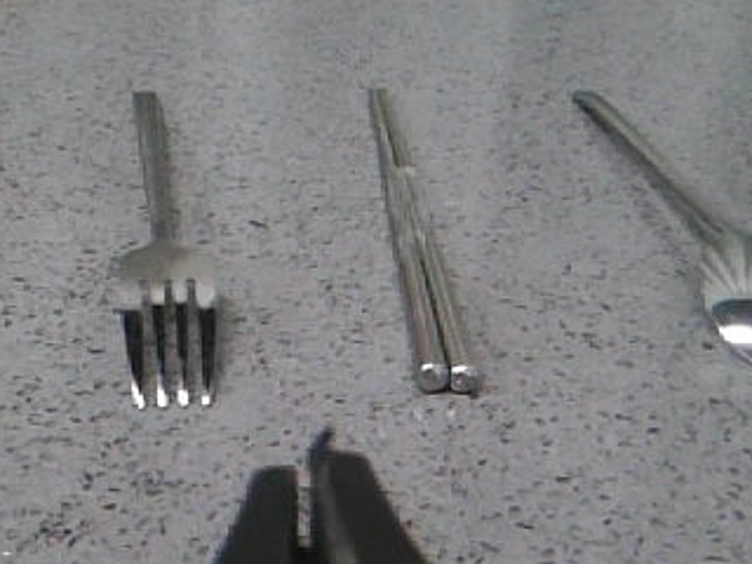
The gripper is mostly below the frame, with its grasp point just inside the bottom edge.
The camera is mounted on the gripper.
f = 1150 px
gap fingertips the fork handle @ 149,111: 29.2 centimetres
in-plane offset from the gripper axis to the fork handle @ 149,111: Left 5.4 centimetres / down 2.9 centimetres
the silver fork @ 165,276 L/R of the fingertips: Left
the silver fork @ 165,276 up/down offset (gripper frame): Down 4.2 centimetres
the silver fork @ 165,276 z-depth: 29.0 centimetres
